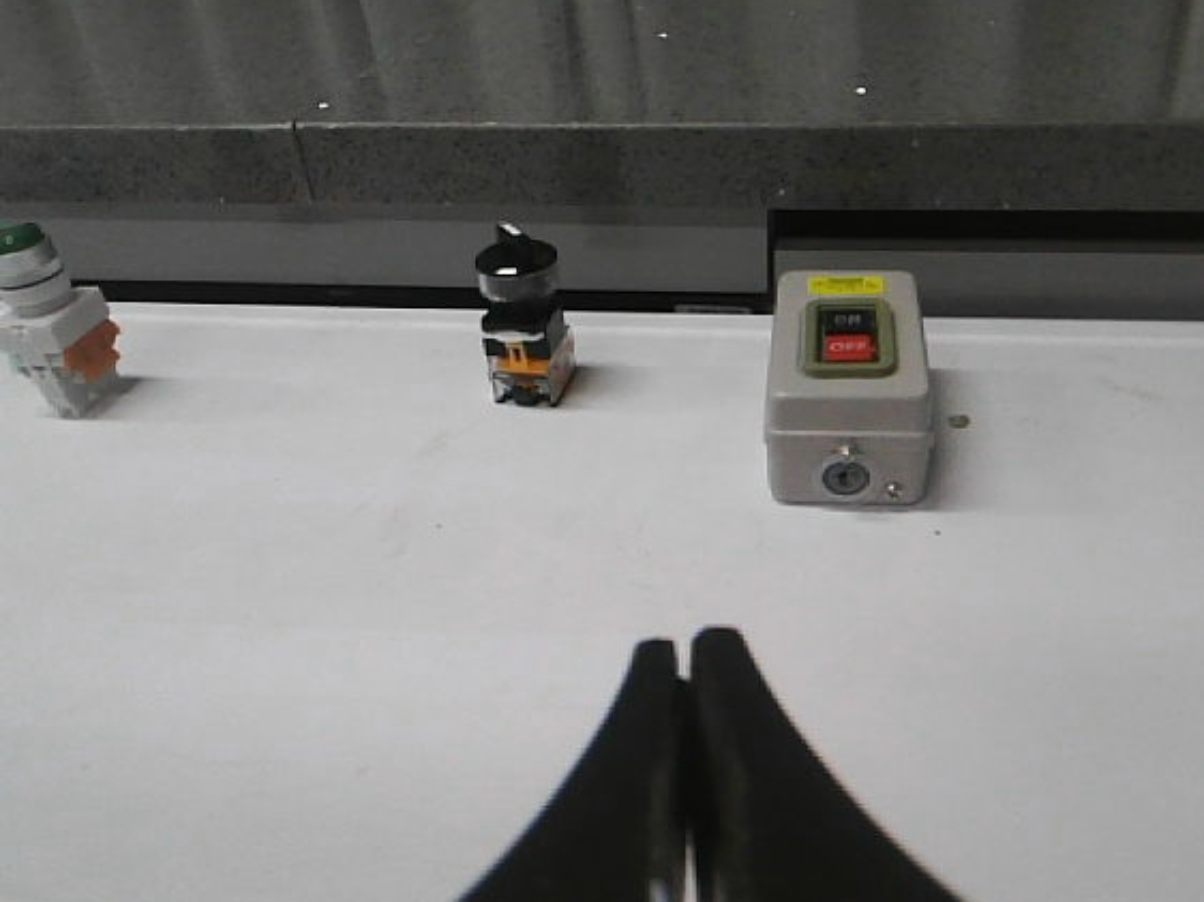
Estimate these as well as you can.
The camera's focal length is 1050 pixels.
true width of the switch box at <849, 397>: 5.5 cm.
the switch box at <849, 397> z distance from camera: 36.0 cm.
